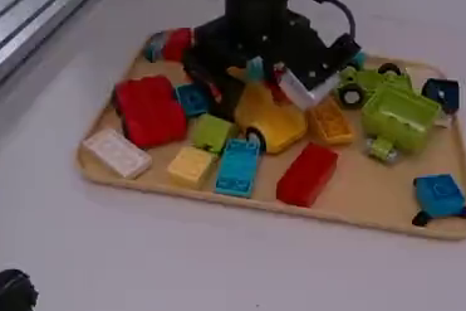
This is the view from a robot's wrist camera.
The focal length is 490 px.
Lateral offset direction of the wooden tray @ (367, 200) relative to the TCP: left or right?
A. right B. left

A

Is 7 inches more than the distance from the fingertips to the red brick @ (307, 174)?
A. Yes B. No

B

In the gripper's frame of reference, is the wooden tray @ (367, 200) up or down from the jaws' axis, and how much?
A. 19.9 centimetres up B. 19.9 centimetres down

B

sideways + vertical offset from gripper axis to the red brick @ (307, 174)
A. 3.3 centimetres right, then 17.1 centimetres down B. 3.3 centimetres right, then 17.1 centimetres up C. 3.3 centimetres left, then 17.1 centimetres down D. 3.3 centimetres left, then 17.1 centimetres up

A

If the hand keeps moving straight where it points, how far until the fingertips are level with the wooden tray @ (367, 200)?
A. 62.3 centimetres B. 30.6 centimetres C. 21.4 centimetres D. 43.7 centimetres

B

